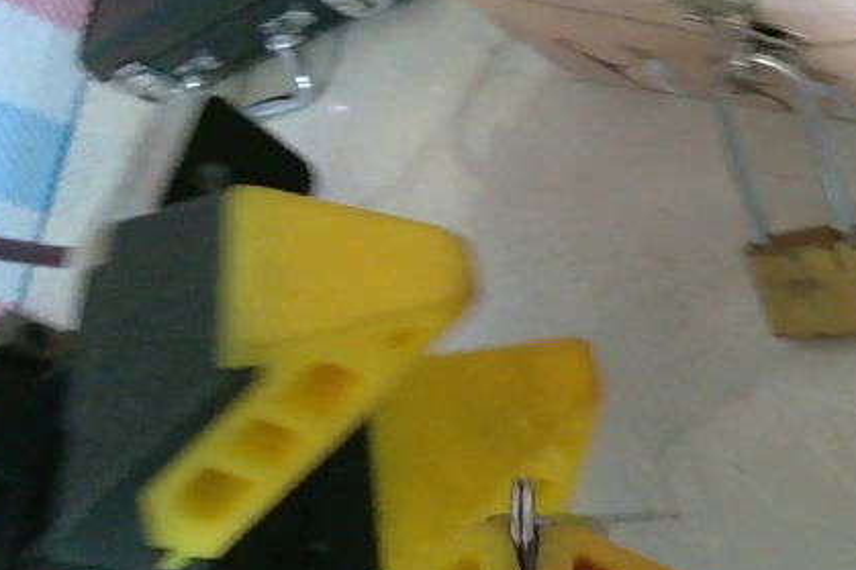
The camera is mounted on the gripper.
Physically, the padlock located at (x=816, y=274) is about 7.1 cm in length.
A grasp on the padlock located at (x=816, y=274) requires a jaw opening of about 2.8 cm.
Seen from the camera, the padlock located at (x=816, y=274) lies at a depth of 19.1 cm.
